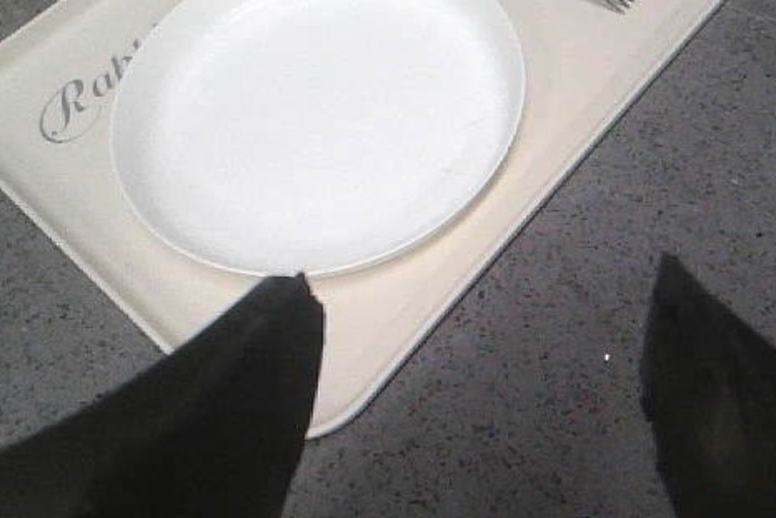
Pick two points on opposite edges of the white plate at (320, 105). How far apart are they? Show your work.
Real size: about 18.1 cm
Edge pixels: (115, 109), (520, 109)
Size in pixels = 520 - 115 = 405 px
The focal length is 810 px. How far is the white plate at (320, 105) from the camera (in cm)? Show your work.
Depth = focal length * real size / size in pixels = 810 * 18.1 / 405 = 36.2 cm
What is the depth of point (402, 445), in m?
0.296
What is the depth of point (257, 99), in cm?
38.5
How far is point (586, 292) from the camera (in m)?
0.323
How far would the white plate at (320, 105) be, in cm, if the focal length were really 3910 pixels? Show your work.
Depth = focal length * real size / size in pixels = 3910 * 18.1 / 405 = 174.7 cm
